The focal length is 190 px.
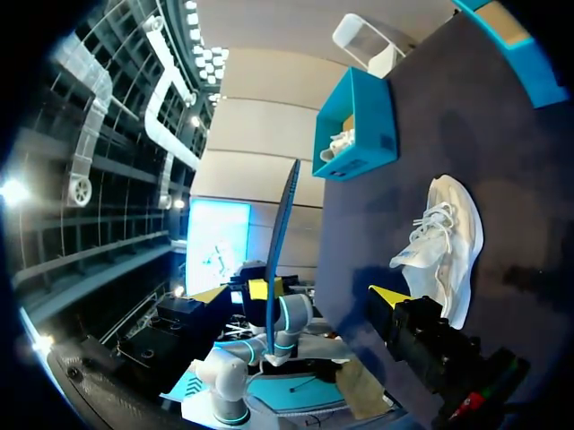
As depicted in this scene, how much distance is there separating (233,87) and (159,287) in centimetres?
646.5

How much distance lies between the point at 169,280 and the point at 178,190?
10.825 ft

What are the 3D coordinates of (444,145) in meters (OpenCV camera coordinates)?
(0.306, -0.159, 0.290)

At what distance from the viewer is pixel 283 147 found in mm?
2260

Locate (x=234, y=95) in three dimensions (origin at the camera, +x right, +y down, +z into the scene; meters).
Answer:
(-0.895, -1.715, 2.064)

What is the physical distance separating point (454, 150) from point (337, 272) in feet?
2.113

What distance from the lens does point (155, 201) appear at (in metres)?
4.630

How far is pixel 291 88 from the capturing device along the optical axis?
209.6 cm

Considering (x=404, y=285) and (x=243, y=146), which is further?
(x=243, y=146)

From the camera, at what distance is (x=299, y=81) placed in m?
2.027

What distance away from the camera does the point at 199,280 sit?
1.692m

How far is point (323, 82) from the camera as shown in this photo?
81.37 inches

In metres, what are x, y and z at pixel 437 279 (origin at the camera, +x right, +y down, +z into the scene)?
(0.189, 0.081, 0.201)

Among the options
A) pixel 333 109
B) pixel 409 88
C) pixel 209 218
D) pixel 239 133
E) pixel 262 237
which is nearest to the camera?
pixel 409 88

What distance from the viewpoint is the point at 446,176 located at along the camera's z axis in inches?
9.91

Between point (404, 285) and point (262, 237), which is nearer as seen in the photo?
point (404, 285)

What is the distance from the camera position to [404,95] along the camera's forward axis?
394 millimetres

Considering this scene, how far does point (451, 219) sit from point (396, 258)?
11.4 cm

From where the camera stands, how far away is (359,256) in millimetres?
619

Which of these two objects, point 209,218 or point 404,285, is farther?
point 209,218

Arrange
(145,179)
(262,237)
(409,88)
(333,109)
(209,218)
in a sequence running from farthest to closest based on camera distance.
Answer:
1. (145,179)
2. (262,237)
3. (209,218)
4. (333,109)
5. (409,88)

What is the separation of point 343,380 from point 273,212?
7.587 feet

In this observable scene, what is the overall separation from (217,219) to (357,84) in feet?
5.653
